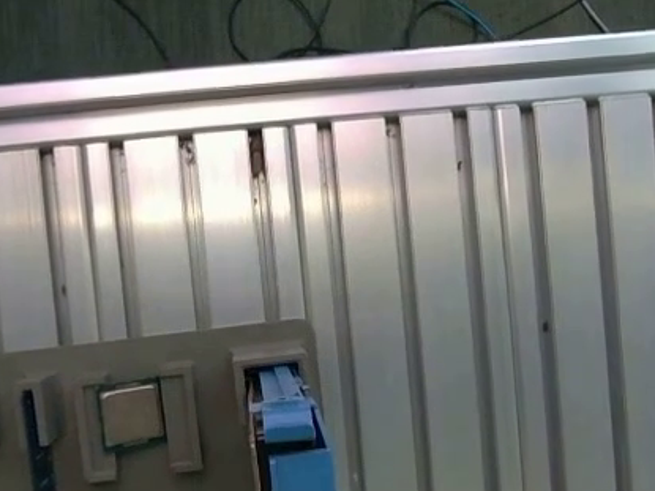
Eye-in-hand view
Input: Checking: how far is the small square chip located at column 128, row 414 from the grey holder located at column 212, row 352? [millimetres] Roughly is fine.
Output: roughly 57 millimeters
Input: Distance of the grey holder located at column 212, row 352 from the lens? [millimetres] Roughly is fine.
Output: roughly 344 millimeters
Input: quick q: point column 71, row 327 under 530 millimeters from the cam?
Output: yes
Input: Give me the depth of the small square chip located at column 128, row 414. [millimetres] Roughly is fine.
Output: roughly 327 millimeters
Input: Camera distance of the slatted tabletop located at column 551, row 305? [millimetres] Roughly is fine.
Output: roughly 385 millimeters
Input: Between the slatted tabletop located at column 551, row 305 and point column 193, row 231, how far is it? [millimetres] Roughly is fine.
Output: roughly 216 millimeters
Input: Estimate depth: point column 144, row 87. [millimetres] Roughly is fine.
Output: roughly 357 millimeters
